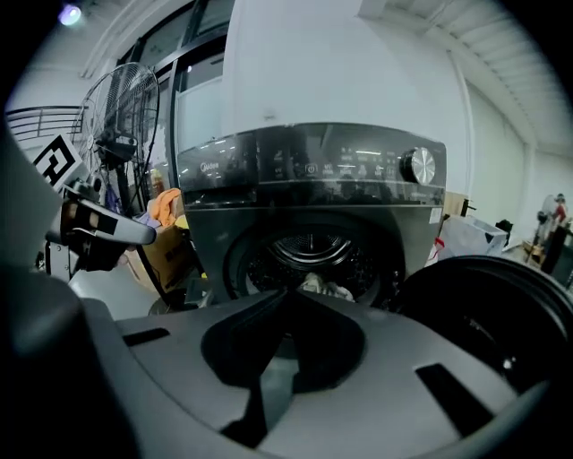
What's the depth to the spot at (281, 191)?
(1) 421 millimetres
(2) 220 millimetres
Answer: (2)
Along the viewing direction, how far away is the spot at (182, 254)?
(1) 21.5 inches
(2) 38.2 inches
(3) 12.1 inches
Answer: (2)
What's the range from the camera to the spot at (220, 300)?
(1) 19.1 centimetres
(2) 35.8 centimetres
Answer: (2)
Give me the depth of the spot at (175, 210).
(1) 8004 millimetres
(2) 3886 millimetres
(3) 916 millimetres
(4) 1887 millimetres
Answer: (3)
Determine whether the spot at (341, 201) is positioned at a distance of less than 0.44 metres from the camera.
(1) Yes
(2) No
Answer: (1)
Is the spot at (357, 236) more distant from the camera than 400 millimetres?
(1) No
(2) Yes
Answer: (1)
